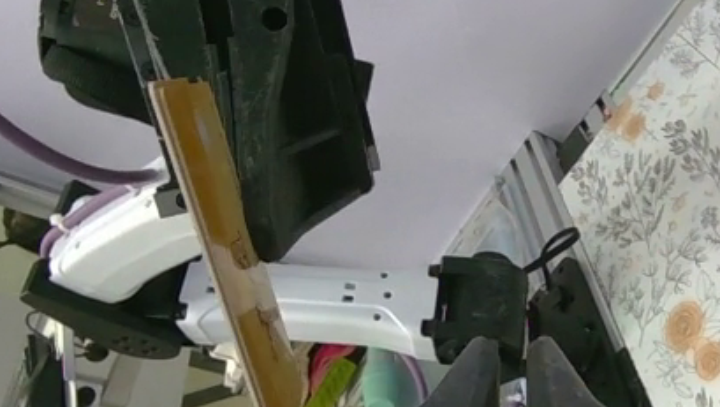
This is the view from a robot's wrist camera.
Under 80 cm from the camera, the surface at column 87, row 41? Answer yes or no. Yes.
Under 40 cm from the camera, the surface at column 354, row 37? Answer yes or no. No.
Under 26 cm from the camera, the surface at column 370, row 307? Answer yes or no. No.
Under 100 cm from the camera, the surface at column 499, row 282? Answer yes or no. Yes.
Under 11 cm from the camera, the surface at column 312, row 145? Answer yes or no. No.
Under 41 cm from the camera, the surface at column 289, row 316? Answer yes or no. No.
